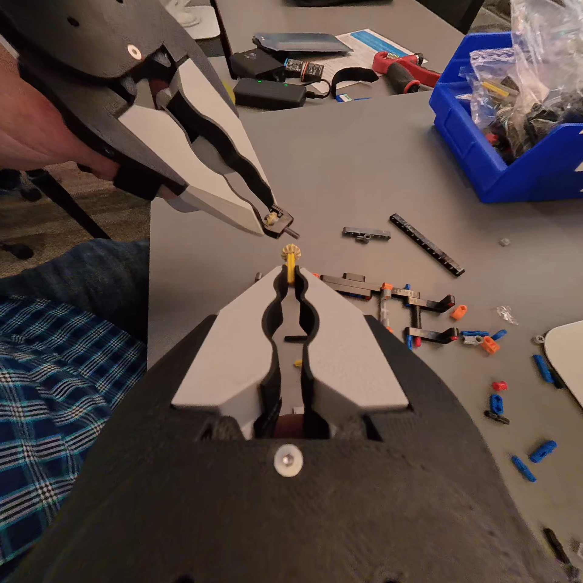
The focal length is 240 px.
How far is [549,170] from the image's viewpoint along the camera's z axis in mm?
269

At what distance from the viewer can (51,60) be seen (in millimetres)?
102

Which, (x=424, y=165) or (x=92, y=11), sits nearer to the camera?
(x=92, y=11)

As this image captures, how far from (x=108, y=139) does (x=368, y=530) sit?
167 millimetres

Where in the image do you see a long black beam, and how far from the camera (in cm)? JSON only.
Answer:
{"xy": [426, 244], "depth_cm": 27.8}

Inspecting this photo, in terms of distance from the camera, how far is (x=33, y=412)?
0.14 metres

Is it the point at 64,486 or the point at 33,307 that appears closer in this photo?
the point at 64,486

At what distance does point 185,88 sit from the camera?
145mm

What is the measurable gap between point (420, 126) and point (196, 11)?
2.431 ft

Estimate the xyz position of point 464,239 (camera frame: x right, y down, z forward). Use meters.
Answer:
(0.205, -0.062, 0.291)

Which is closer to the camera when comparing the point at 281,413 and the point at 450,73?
the point at 281,413

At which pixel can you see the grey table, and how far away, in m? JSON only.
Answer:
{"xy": [347, 164], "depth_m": 0.356}

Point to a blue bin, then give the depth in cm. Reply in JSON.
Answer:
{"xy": [489, 158], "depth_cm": 28.3}

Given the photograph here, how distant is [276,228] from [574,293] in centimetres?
32.2

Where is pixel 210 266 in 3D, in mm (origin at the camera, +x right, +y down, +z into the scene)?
(-90, -28, 272)

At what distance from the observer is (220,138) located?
167mm

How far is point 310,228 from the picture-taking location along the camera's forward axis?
0.30 meters

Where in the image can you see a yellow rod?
(290, 268)

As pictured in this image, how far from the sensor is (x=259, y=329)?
0.287 ft

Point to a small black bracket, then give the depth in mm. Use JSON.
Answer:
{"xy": [277, 225], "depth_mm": 190}

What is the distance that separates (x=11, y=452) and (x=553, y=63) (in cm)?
54.4

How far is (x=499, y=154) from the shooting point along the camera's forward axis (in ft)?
1.02

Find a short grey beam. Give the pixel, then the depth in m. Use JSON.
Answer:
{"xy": [366, 234], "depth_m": 0.284}
